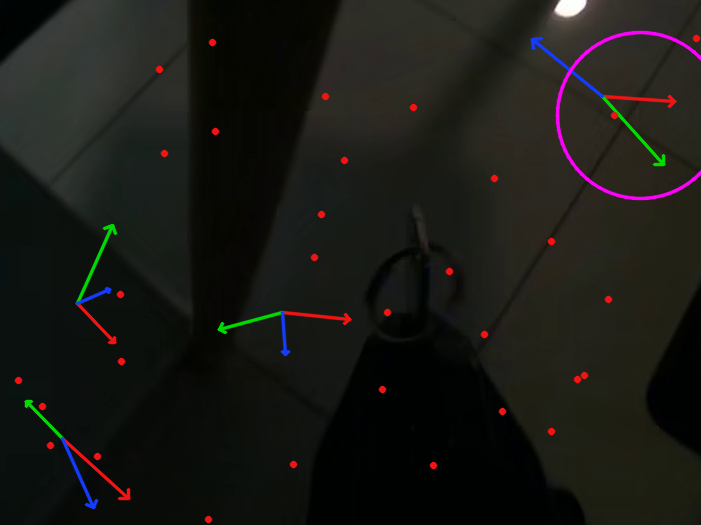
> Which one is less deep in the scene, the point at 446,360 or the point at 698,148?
point at 446,360
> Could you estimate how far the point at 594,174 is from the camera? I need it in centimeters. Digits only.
77.6
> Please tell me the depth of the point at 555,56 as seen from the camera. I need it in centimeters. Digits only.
83.1
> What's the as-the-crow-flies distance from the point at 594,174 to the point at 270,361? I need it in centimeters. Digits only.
51.3
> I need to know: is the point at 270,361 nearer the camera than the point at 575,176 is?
Yes.
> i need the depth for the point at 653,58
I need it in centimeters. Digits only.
83.7
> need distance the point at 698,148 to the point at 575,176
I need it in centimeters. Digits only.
20.1
